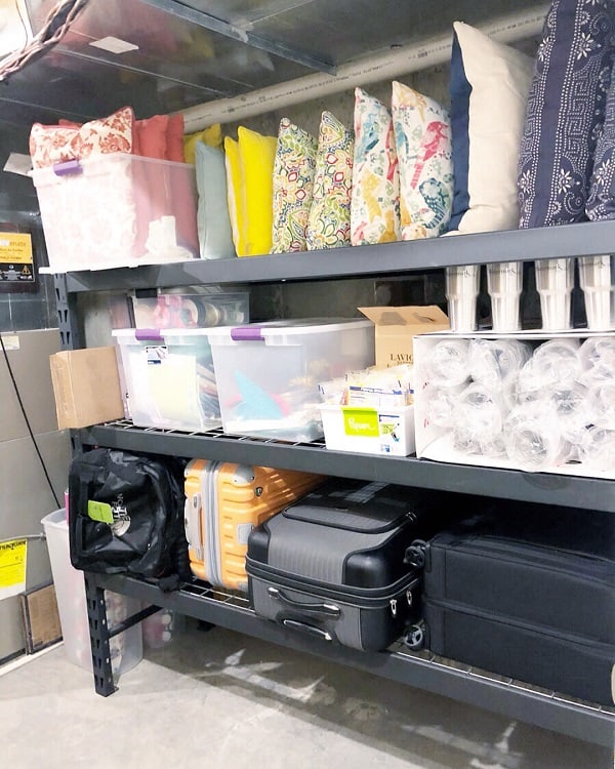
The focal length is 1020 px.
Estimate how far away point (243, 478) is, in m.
2.858
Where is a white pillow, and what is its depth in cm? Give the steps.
Location: (488, 128)
Edge pixels: (486, 231), (490, 40)
Size in the image = √((490 − 486)² + (231 − 40)²) = 191 px
True size ≈ 44.0 cm
Distance = focal length × true size / size in the image = 1020 × 44.0 / 191 = 235.0 cm
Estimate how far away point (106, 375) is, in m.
3.163
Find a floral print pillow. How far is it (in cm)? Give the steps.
Location: (423, 162)
Edge pixels: (411, 88), (429, 236)
Size in the image = √((429 − 411)² + (236 − 88)²) = 149 px
True size ≈ 35.9 cm
Distance = focal length × true size / size in the image = 1020 × 35.9 / 149 = 245.8 cm
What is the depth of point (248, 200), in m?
2.901
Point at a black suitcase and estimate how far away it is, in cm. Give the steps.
Location: (342, 561)
Edge pixels: (252, 604), (449, 510)
Size in the image = √((449 − 252)² + (604 − 510)²) = 218 px
True size ≈ 55.5 cm
Distance = focal length × true size / size in the image = 1020 × 55.5 / 218 = 259.7 cm
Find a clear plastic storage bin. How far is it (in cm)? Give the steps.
Location: (284, 372)
Edge pixels: (220, 403), (372, 329)
Size in the image = √((372 − 220)² + (403 − 329)²) = 169 px
True size ≈ 45.6 cm
Distance = focal length × true size / size in the image = 1020 × 45.6 / 169 = 275.2 cm
